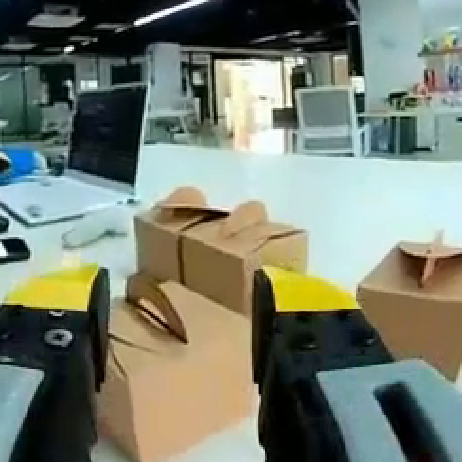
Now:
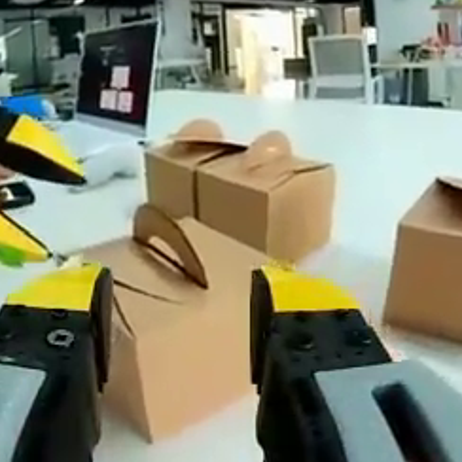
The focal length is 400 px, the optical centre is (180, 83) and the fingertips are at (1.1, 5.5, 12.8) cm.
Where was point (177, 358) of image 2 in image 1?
[162, 396]
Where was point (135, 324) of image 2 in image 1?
[127, 367]
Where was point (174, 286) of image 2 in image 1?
[160, 340]
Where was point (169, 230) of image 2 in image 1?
[155, 293]
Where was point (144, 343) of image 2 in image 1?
[135, 382]
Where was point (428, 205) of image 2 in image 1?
[387, 269]
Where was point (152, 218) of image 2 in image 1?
[141, 283]
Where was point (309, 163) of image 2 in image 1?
[284, 229]
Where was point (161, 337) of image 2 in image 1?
[150, 379]
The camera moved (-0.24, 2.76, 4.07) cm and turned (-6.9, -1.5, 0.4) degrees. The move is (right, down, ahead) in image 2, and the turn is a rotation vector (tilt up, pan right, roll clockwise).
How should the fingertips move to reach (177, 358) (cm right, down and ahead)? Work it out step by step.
Match in image 1: (162, 396)
Lens distortion: too large to triangulate
Estimated depth ≈ 14.9 cm
Right of the camera ≈ -0.2 cm
Down from the camera ≈ 12.4 cm
Offset = (right, down, depth) - fingertips = (-0.2, 12.4, 14.9) - (1.1, 5.5, 12.8) = (-1.3, 6.9, 2.1) cm
Is that point where the fingertips would close? no
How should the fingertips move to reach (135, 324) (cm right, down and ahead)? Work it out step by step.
Match in image 1: (127, 367)
Lens distortion: too large to triangulate
Estimated depth ≈ 14.8 cm
Right of the camera ≈ -1.9 cm
Down from the camera ≈ 10.3 cm
Offset = (right, down, depth) - fingertips = (-1.9, 10.3, 14.8) - (1.1, 5.5, 12.8) = (-3.0, 4.8, 2.0) cm
Is that point where the fingertips would close? no
